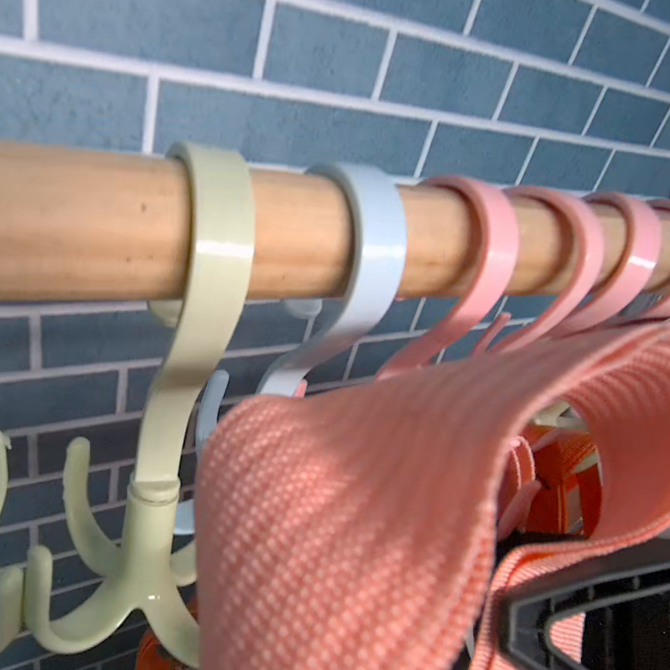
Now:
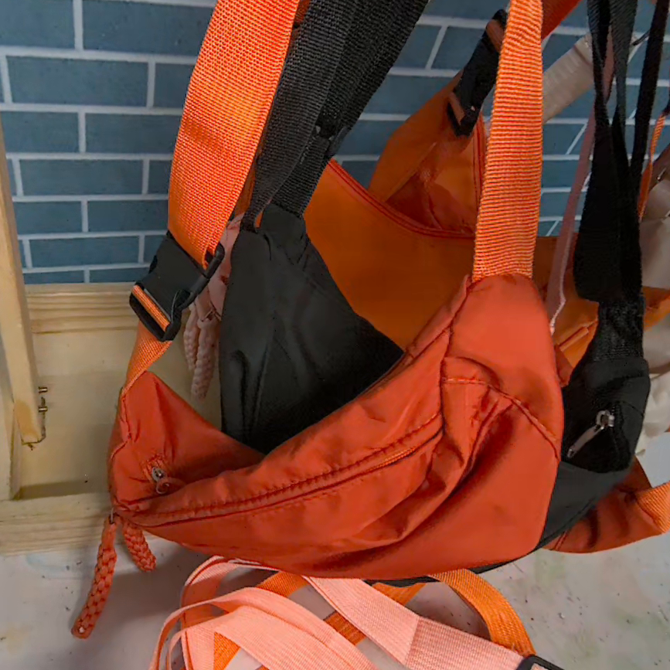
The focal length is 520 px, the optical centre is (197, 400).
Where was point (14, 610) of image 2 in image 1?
out of view
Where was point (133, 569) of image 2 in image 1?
out of view
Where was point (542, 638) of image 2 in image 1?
out of view
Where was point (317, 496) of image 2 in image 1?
out of view
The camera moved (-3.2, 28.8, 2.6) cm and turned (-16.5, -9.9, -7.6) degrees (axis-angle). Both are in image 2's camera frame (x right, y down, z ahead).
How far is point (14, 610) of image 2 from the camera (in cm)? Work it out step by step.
Match in image 1: out of view, so can't triangulate
Estimated depth ≈ 36.9 cm
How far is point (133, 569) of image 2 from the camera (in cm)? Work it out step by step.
Match in image 1: out of view, so can't triangulate
Estimated depth ≈ 39.8 cm
